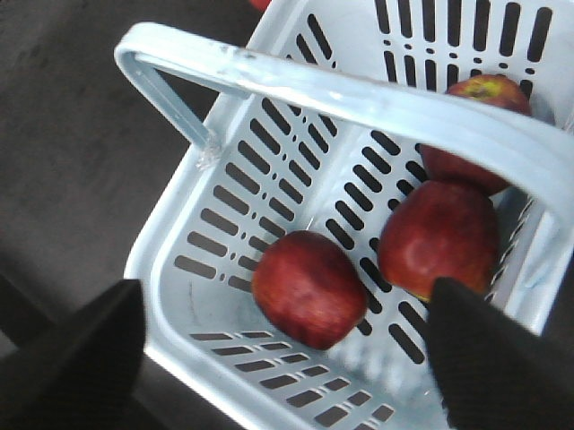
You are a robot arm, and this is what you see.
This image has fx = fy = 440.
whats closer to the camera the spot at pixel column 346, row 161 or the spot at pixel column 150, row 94 the spot at pixel column 150, row 94
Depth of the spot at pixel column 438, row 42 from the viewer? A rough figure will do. 30 cm
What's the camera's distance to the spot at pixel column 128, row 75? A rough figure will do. 18 cm
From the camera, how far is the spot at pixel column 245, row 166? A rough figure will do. 29 cm
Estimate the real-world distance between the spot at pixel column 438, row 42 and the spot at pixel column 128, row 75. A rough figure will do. 22 cm
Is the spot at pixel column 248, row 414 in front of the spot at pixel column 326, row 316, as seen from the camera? yes
